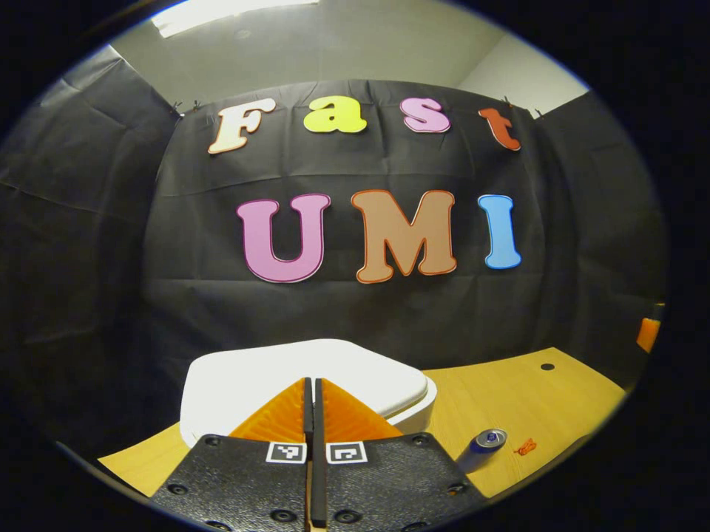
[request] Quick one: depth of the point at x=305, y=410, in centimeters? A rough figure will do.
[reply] 10 cm
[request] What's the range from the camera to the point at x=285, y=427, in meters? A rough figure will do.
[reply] 0.08 m
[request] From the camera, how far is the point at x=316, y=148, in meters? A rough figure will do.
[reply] 0.67 m
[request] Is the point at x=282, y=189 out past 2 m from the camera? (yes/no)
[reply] no
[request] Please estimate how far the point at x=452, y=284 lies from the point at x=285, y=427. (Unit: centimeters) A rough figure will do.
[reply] 69 cm
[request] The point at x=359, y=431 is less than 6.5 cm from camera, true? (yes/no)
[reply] no
